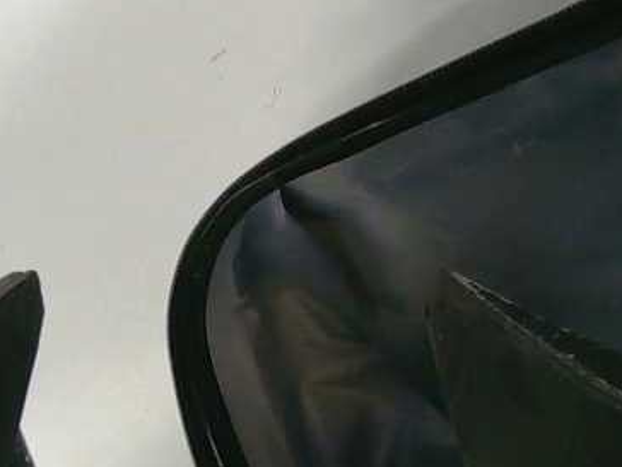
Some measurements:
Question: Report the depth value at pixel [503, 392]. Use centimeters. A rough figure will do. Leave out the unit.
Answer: 11

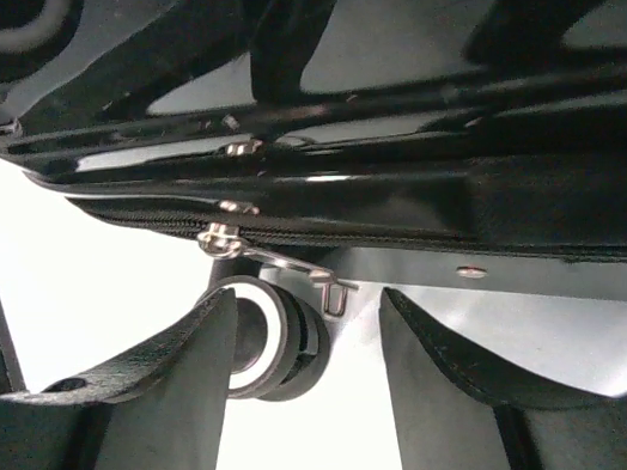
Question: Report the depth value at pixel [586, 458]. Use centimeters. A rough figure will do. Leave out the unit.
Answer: 4

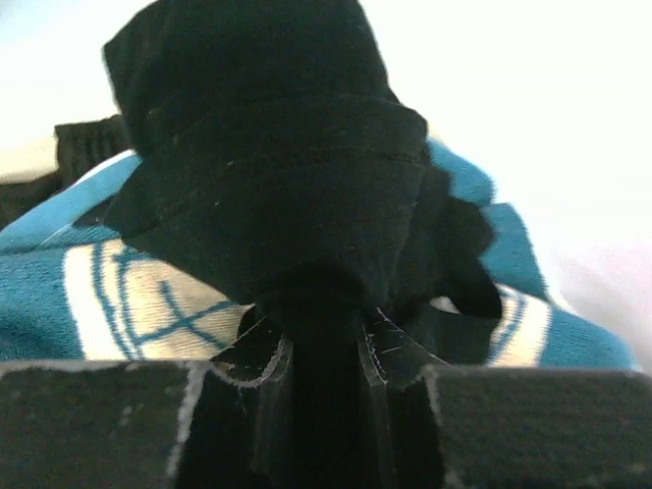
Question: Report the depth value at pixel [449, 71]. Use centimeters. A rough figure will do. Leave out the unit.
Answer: 45

